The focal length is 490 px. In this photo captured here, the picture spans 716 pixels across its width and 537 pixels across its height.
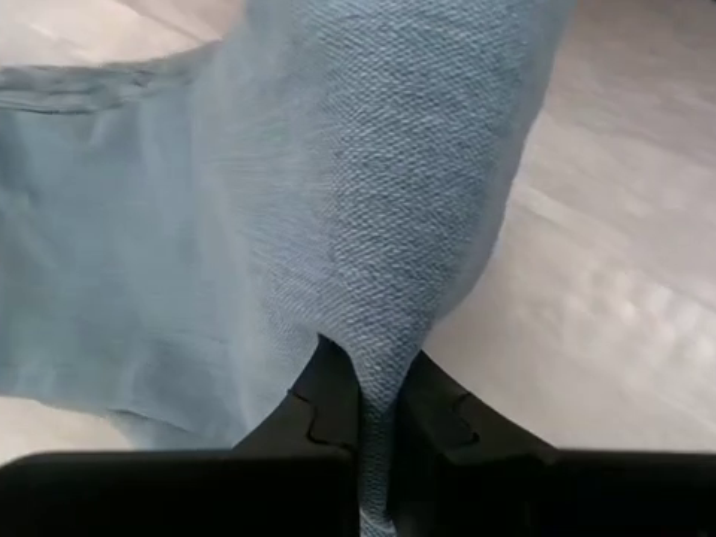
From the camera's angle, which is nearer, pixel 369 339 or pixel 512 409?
pixel 369 339

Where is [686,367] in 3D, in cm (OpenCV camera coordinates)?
(16.8, 5.1, 26.0)

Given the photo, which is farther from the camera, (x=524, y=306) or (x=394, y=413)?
(x=524, y=306)

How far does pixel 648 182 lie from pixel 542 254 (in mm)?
65

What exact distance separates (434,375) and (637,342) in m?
0.229

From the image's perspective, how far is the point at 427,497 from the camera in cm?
6.5

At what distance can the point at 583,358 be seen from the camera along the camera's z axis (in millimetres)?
272

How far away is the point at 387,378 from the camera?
0.269ft

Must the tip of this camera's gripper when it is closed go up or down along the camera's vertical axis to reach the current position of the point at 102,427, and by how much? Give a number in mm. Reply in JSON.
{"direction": "down", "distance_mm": 99}

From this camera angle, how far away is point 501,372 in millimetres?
282

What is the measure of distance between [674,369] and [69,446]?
1.323 ft

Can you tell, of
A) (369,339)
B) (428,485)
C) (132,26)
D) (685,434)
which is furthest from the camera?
(132,26)

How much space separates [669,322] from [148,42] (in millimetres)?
388

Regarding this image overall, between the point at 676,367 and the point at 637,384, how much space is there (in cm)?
2.0

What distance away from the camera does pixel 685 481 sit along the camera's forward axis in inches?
1.44

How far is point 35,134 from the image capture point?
34.4 cm

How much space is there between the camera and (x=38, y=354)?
0.350 m

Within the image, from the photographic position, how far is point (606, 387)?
269 millimetres

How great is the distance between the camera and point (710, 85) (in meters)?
0.265

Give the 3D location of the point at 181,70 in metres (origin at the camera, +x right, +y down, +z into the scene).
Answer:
(-0.124, -0.138, 0.329)

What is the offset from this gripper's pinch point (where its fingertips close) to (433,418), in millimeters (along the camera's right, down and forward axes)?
(9, 2, -42)

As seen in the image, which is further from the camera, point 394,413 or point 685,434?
point 685,434

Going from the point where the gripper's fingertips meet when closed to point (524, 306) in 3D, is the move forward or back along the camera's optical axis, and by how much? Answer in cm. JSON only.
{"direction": "forward", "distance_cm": 17.1}

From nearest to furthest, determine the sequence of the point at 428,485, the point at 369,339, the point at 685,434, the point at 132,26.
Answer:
the point at 428,485
the point at 369,339
the point at 685,434
the point at 132,26

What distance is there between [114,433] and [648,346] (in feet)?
1.144

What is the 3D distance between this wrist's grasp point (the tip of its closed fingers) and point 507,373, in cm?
19.5

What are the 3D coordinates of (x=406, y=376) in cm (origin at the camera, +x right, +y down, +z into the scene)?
(0.8, 1.8, 8.1)
